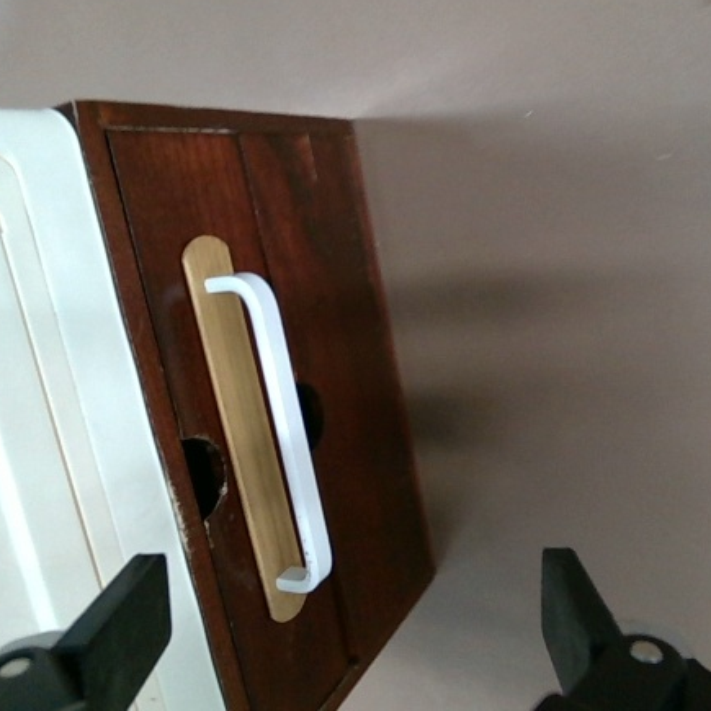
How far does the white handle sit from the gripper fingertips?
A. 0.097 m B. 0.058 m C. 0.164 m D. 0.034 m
C.
